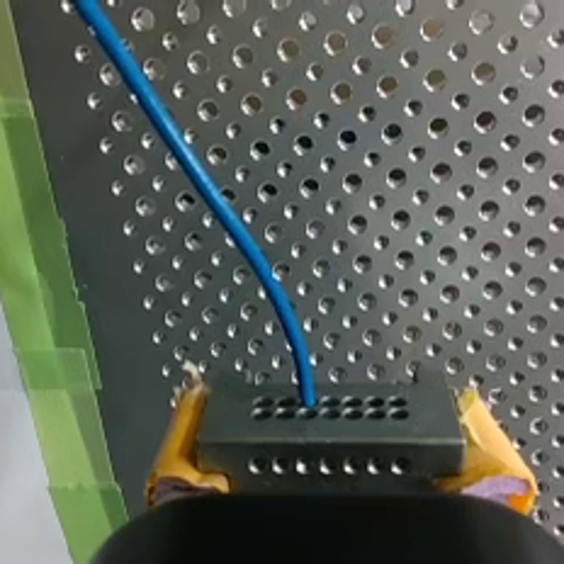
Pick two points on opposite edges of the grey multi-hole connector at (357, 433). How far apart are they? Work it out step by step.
Actual span ≈ 4.0 cm
Opposite edges: (200, 433), (460, 433)
Span in the image = 460 - 200 = 260 px
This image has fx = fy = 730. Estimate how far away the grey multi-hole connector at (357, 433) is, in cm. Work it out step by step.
Depth = focal length × actual span / span in the image = 730 × 4.0 / 260 = 11.2 cm
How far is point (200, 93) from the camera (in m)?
0.324
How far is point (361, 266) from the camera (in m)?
0.357
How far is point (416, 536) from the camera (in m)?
0.076
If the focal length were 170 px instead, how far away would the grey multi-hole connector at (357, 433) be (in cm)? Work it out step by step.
Depth = focal length × actual span / span in the image = 170 × 4.0 / 260 = 2.6 cm
